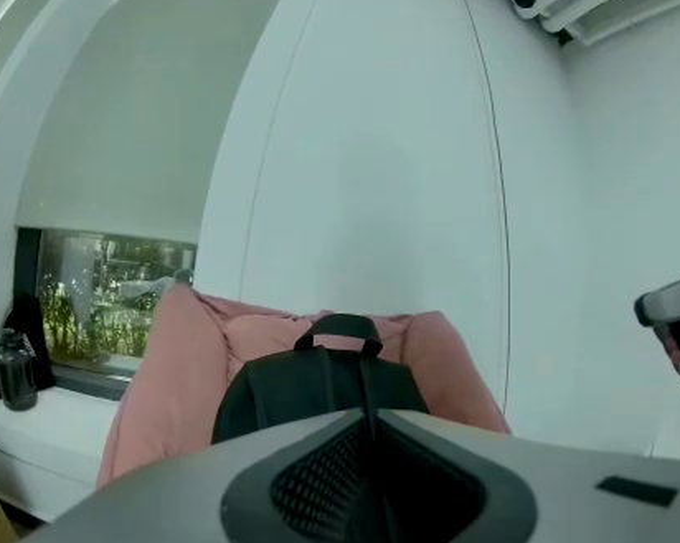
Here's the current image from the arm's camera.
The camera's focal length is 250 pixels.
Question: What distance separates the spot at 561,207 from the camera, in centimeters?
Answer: 81.1 cm

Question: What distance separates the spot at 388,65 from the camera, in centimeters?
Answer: 61.3 cm

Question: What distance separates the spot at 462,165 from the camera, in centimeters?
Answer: 66.8 cm

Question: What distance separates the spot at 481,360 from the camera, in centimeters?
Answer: 67.6 cm

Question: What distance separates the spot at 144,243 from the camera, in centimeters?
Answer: 64.5 cm

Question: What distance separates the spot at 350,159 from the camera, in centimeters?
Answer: 58.3 cm

